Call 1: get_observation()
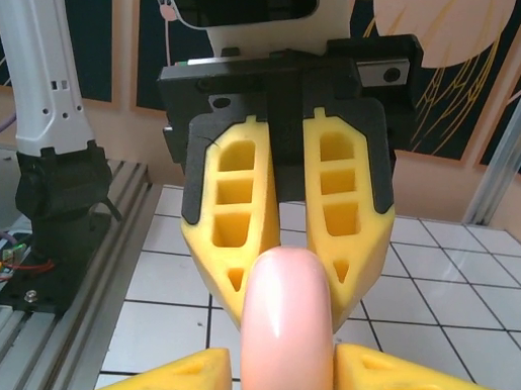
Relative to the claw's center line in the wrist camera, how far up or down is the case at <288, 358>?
1.2 cm up relative to the gripper axis.
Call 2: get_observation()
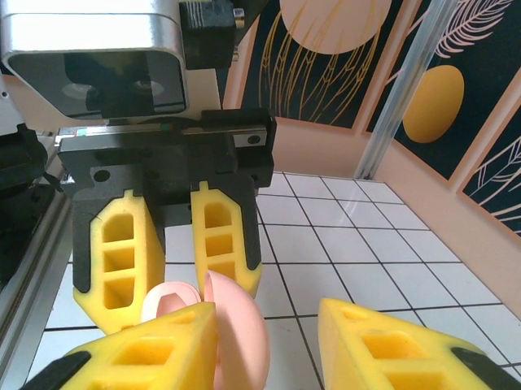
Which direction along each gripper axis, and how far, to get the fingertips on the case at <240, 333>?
0.8 cm to the left, 0.3 cm down and 0.3 cm back in the hand's frame.
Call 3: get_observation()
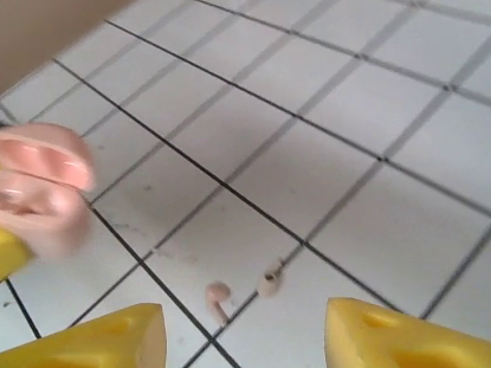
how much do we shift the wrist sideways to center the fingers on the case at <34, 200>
About 7.7 cm to the left, I think.
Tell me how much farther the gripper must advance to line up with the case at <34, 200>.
Roughly 8.0 cm ahead of the tips.
